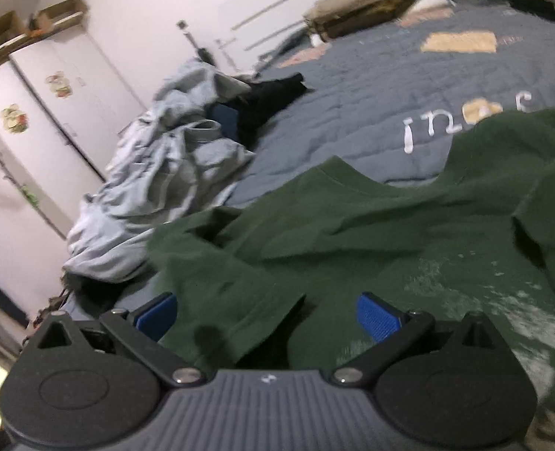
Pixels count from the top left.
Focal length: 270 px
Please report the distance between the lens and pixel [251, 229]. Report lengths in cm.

24.3 centimeters.

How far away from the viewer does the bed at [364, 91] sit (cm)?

42.4 centimeters.

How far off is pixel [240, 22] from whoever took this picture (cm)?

131.0 centimeters.

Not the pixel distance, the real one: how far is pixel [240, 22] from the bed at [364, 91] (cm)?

137.4 centimeters.

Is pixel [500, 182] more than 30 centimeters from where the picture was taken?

No.

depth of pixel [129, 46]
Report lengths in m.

1.606 meters.

